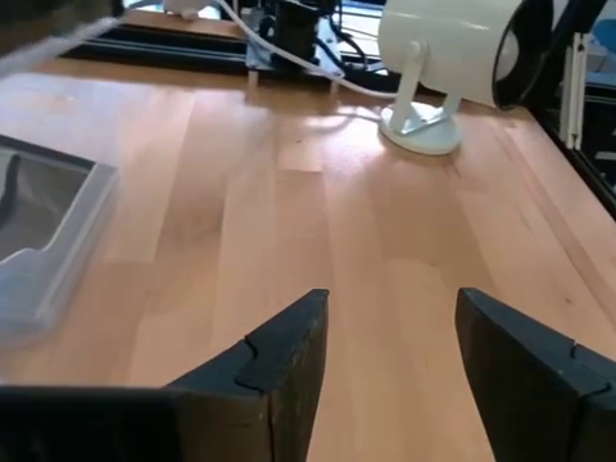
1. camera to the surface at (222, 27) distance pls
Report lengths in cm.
62.1 centimetres.
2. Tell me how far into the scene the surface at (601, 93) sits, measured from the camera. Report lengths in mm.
623 millimetres.
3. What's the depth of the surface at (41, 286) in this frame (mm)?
283 millimetres.
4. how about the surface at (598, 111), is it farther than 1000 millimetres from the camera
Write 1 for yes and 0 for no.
0
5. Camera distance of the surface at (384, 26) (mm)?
430 millimetres.
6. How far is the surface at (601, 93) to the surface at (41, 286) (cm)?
76.9 centimetres.
